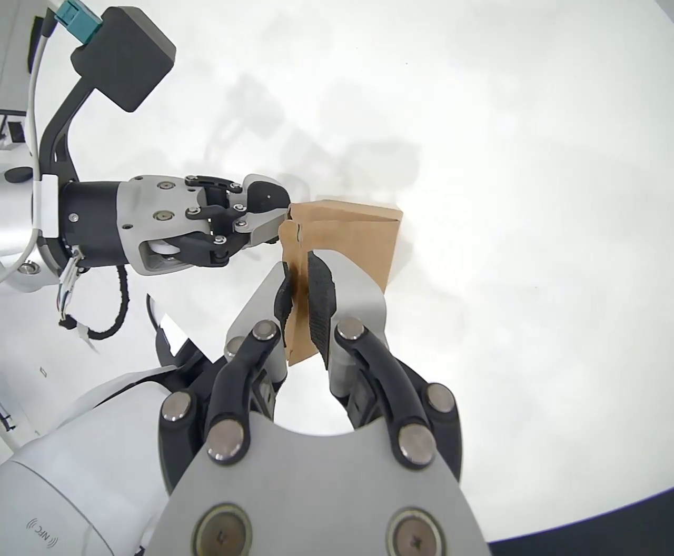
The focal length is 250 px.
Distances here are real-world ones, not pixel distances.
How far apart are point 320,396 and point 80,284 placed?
215.4cm

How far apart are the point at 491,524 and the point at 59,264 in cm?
57.5

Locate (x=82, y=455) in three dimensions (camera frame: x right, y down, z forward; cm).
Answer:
(-32.0, 24.5, 31.1)

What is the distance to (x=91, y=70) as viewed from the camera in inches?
4.17

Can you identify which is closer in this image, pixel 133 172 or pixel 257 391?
pixel 257 391

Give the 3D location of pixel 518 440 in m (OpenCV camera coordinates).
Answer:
(0.227, 0.197, 0.272)

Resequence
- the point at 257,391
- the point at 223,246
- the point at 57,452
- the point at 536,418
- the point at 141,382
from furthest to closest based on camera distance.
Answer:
the point at 141,382, the point at 57,452, the point at 536,418, the point at 223,246, the point at 257,391

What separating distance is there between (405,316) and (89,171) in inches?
18.61

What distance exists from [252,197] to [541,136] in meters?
0.24

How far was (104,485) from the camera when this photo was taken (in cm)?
30.5

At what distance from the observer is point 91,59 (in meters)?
0.10

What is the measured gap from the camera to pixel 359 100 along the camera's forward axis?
0.22 metres

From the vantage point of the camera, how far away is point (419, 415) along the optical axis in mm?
62

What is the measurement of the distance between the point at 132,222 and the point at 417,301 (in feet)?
0.82

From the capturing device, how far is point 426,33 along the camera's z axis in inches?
7.42

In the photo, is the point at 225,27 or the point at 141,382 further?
the point at 141,382

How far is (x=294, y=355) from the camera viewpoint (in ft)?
0.47

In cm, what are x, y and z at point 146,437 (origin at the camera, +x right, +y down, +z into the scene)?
(-27.0, 25.4, 37.2)

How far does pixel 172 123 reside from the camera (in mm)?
285

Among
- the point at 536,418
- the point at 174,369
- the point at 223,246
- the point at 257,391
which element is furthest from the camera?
the point at 174,369

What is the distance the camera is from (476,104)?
0.635 feet

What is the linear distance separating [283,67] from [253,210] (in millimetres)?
149

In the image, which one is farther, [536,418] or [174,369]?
[174,369]
